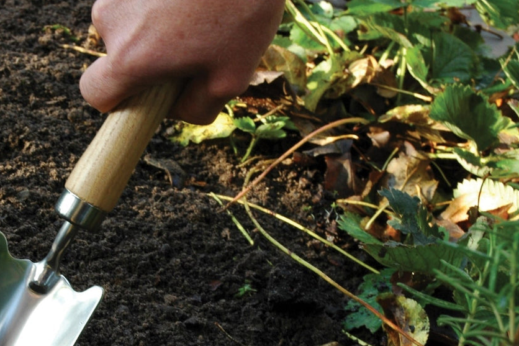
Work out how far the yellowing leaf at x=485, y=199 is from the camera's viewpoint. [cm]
73.0 centimeters
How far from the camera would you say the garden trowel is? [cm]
58.6 centimeters
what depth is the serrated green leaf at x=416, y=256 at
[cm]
62.5 centimeters
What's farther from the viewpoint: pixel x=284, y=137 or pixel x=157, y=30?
pixel x=284, y=137
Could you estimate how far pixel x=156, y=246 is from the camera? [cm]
67.8 centimeters
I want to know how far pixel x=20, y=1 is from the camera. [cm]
85.6 centimeters
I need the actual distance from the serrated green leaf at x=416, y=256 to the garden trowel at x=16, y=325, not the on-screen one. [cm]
23.8 centimeters
